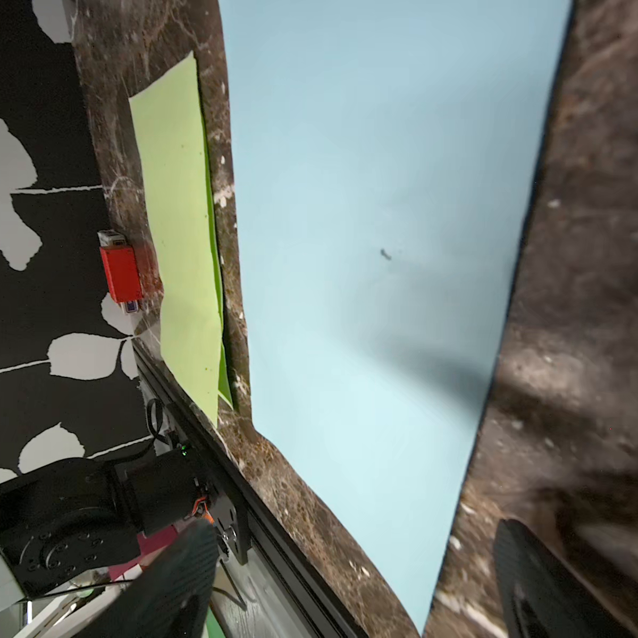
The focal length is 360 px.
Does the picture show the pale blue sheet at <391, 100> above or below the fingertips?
above
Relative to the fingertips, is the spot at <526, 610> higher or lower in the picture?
lower
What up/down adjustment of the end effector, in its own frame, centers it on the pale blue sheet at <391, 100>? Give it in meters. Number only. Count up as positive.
0.096
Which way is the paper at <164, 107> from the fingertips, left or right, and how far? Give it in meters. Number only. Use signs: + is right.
-0.125
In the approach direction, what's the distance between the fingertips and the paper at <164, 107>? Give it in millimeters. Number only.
205
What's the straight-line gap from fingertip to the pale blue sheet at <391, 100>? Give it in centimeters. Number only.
11.2
